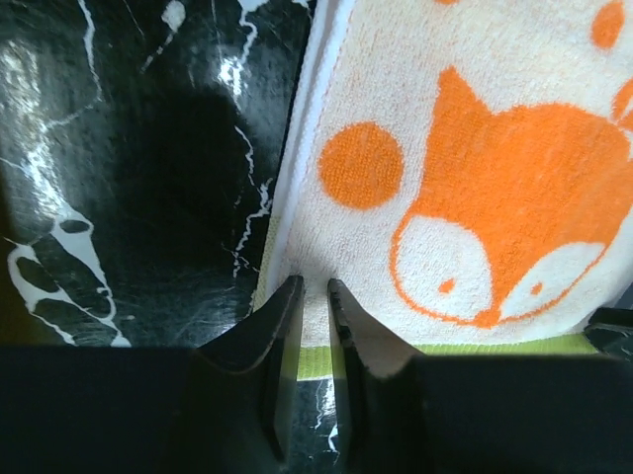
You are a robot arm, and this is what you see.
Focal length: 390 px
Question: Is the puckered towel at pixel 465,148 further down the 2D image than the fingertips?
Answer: no

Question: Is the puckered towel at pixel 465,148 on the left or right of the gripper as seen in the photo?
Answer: right

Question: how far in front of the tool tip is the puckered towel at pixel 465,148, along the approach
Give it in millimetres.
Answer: 37 mm

